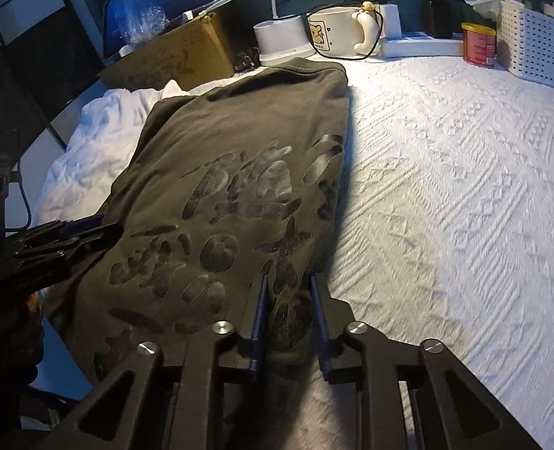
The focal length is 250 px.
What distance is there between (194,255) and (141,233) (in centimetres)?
5.5

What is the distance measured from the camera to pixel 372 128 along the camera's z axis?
19.4cm

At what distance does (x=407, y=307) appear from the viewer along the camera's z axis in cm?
10.7

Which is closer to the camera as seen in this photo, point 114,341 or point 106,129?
point 114,341

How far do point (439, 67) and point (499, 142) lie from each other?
0.576ft

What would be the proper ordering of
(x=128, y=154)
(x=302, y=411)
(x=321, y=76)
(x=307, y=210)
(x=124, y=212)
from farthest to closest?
(x=128, y=154) > (x=321, y=76) > (x=124, y=212) > (x=307, y=210) > (x=302, y=411)

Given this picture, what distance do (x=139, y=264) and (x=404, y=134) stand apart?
221mm

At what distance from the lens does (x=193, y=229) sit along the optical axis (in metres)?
0.159

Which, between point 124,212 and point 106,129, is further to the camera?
point 106,129

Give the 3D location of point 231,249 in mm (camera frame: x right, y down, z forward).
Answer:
(-26, 14, 143)

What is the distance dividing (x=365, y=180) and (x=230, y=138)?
0.122m

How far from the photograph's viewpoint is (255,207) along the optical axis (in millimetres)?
156

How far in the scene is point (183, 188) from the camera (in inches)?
7.38

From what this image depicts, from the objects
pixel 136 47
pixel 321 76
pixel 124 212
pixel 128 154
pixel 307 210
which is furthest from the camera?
pixel 136 47

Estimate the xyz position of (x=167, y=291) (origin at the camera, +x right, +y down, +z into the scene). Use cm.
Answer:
(-6.3, 3.9, 13.3)

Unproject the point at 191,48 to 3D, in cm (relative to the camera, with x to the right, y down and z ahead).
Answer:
(-14.8, -29.1, 32.7)

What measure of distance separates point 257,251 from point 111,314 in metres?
0.101

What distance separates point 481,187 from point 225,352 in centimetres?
17.6

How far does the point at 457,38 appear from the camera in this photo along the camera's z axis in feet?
0.760

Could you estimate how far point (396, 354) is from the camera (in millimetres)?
65

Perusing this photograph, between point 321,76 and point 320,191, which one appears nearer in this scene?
point 320,191

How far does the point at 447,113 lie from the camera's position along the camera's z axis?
0.586 feet

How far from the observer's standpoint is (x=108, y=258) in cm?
15.7
